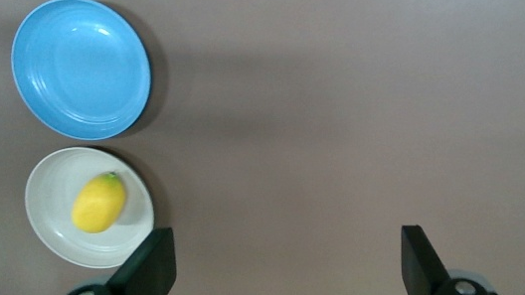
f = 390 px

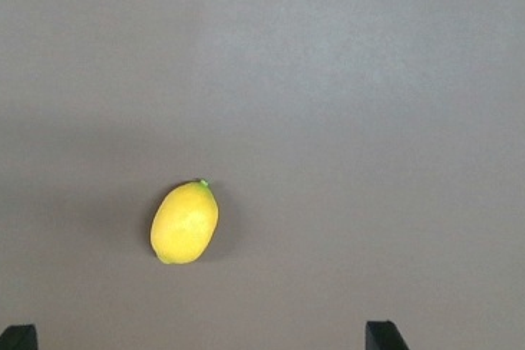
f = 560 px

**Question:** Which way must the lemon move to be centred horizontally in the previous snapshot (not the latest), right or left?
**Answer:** right

